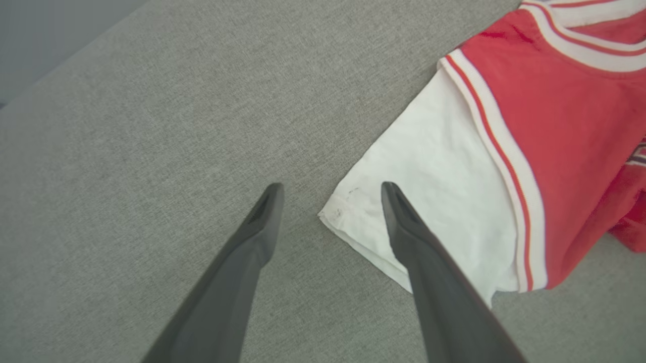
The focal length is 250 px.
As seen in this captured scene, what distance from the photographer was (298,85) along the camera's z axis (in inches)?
6.52

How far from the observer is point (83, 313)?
6.17 inches

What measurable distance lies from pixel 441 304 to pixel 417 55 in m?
0.161

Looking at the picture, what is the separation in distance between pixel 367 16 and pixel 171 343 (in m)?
0.200

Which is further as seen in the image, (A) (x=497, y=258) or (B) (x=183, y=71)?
(B) (x=183, y=71)

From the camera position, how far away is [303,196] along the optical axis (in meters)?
0.160

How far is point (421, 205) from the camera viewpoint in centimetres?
15.5

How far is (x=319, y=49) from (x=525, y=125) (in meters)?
0.141

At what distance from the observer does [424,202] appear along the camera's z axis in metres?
0.155

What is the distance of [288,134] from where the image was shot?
0.163 meters

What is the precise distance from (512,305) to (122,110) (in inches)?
11.82

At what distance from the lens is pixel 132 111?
0.167m

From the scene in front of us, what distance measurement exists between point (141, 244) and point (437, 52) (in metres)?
0.237

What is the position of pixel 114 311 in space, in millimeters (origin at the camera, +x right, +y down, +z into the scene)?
(-139, 93, 156)

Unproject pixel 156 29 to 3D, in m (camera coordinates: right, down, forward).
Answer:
(-0.123, -0.106, 0.177)

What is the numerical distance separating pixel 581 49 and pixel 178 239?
29.8 cm

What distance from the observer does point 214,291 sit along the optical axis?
0.204 feet

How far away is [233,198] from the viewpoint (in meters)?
0.160

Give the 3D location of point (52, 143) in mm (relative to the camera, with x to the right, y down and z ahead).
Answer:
(-194, -21, 167)

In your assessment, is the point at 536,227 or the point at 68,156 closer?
the point at 536,227
